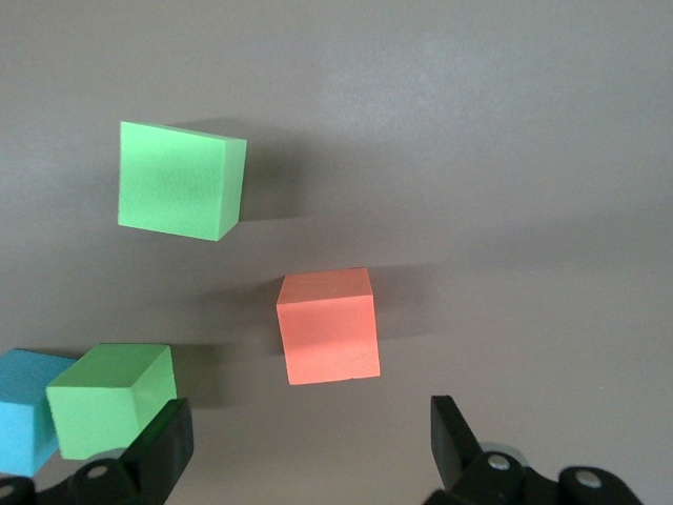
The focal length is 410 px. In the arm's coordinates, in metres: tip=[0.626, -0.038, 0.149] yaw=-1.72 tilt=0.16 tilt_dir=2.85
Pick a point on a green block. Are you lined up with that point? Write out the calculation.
Green block: at (181, 182)
Where the gripper would land: (323, 305)
Offset right in the image ≈ -0.081 m
Offset up in the image ≈ 0.079 m
Image right, in the arm's axes = (cos(yaw), sin(yaw)) = (cos(-1.72), sin(-1.72)) = (-0.149, -0.989)
Image up, in the arm's axes = (-sin(yaw), cos(yaw)) = (0.989, -0.149)
Move = offset right * image right + offset up * image up = -0.081 * (-0.149, -0.989) + 0.079 * (0.989, -0.149) = (0.090, 0.068) m
New position = tip + move = (0.626, -0.038) + (0.090, 0.068) = (0.716, 0.030) m
Distance to move = sqrt(0.090^2 + 0.068^2) = 0.113 m
Lined up (within 0.02 m)? 0.113 >= 0.02, so no
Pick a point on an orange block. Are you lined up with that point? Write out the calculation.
Orange block: at (328, 327)
Where the gripper would land: (323, 305)
Offset right in the image ≈ 0.003 m
Offset up in the image ≈ -0.015 m
Image right, in the arm's axes = (cos(yaw), sin(yaw)) = (cos(-1.72), sin(-1.72)) = (-0.149, -0.989)
Image up, in the arm's axes = (-sin(yaw), cos(yaw)) = (0.989, -0.149)
Move = offset right * image right + offset up * image up = 0.003 * (-0.149, -0.989) + (-0.015) * (0.989, -0.149) = (-0.015, -0.001) m
New position = tip + move = (0.626, -0.038) + (-0.015, -0.001) = (0.611, -0.039) m
Distance to move = sqrt((-0.015)^2 + (-0.001)^2) = 0.015 m
Lined up (within 0.02 m)? 0.015 < 0.02, so yes
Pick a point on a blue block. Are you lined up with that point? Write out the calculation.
Blue block: at (26, 422)
Where the gripper would land: (323, 305)
Offset right in the image ≈ -0.210 m
Offset up in the image ≈ -0.086 m
Image right, in the arm's axes = (cos(yaw), sin(yaw)) = (cos(-1.72), sin(-1.72)) = (-0.149, -0.989)
Image up, in the arm's axes = (-sin(yaw), cos(yaw)) = (0.989, -0.149)
Move = offset right * image right + offset up * image up = -0.210 * (-0.149, -0.989) + (-0.086) * (0.989, -0.149) = (-0.054, 0.221) m
New position = tip + move = (0.626, -0.038) + (-0.054, 0.221) = (0.572, 0.183) m
Distance to move = sqrt((-0.054)^2 + 0.221^2) = 0.228 m
Lined up (within 0.02 m)? 0.228 >= 0.02, so no
